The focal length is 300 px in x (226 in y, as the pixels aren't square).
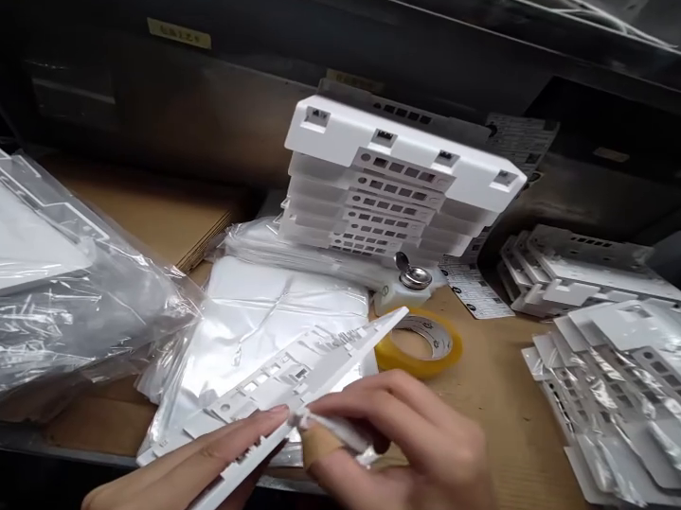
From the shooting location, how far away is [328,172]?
31.0 centimetres

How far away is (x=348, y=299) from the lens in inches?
16.30

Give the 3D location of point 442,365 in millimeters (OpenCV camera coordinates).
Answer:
(129, 183, 350)

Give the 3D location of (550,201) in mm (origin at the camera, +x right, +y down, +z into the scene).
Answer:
(365, -120, 531)

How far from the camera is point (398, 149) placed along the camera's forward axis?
285 mm

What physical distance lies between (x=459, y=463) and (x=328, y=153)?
304 millimetres

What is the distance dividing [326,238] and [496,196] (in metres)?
0.208

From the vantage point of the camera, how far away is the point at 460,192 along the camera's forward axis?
30.4 cm

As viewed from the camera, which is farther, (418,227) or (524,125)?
(524,125)

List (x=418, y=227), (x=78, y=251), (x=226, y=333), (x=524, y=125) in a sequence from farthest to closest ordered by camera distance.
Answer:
(x=524, y=125) → (x=418, y=227) → (x=226, y=333) → (x=78, y=251)

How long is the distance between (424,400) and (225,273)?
0.350 metres

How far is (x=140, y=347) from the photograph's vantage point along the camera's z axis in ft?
0.901

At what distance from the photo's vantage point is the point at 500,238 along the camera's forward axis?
0.611 m

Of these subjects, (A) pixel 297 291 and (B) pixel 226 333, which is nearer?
(B) pixel 226 333

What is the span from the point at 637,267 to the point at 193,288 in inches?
29.56

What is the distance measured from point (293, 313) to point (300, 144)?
0.248 m

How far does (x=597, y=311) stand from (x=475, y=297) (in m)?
0.200

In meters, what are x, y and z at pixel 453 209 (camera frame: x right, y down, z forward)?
(0.119, -0.062, 0.322)

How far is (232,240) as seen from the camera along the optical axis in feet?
1.433

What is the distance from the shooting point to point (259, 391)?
275 mm

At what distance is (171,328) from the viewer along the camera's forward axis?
0.281m

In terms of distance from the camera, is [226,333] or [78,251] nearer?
[78,251]

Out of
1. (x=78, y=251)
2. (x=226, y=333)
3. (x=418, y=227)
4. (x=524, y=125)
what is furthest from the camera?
(x=524, y=125)
